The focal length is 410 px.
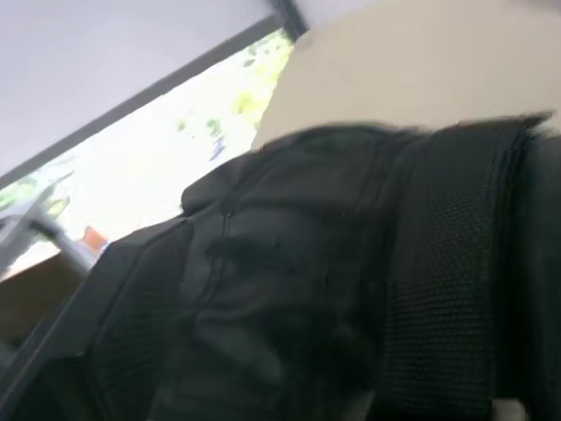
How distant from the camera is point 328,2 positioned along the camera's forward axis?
71.5cm

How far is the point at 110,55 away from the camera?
82.6cm

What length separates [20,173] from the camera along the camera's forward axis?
1058 mm

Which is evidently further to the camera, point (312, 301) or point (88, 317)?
point (312, 301)

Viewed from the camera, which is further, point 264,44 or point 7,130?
point 7,130

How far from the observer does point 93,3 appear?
2.482 ft

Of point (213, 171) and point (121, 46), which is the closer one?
point (213, 171)

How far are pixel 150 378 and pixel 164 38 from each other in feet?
2.720

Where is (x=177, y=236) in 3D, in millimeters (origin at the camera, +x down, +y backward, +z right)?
(6, -93, -23)

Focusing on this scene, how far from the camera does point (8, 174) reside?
3.569ft

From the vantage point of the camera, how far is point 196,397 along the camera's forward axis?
0.398ft

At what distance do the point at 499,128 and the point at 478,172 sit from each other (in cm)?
1.6

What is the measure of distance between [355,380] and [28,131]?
43.31 inches

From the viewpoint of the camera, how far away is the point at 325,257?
0.120m

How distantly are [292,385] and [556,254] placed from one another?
2.96 inches

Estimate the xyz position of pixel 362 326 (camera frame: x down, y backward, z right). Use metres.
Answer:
(0.030, -0.103, 0.021)

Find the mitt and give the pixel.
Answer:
(377, 283)

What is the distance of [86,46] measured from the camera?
0.818 m
